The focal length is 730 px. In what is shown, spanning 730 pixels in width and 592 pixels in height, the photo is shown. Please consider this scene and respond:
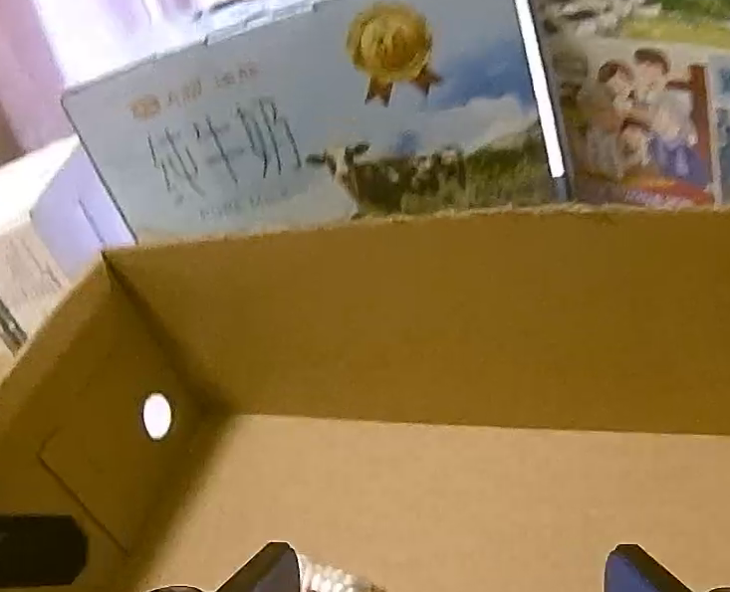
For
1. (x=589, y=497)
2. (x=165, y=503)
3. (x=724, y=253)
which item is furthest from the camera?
(x=165, y=503)

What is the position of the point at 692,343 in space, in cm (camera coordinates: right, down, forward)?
(13.4, 1.8, 28.6)

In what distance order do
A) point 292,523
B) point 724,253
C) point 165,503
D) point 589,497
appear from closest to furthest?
point 724,253 → point 589,497 → point 292,523 → point 165,503

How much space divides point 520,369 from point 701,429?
3.55 inches

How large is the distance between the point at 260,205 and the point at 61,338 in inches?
6.19

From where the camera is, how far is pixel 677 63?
1.244 ft

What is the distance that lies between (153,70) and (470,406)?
0.260 meters

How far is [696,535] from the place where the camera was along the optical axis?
28.1 centimetres

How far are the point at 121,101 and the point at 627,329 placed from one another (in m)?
0.313

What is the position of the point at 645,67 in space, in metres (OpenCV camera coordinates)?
(0.158, -0.136, 0.396)

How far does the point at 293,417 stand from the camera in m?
0.425

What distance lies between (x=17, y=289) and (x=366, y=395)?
301mm

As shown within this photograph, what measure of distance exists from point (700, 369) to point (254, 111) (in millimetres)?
279

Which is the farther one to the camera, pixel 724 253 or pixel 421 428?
pixel 421 428

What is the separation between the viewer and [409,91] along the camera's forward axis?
1.335ft

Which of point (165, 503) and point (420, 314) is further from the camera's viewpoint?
point (165, 503)

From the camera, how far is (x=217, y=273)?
363mm

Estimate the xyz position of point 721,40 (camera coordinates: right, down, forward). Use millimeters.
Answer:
(184, -142, 349)

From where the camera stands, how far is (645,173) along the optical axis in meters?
0.444

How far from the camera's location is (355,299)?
343 mm

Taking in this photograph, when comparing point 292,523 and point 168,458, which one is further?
point 168,458

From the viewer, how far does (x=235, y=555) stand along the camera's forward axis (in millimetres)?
360

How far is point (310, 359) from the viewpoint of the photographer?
38.2 cm
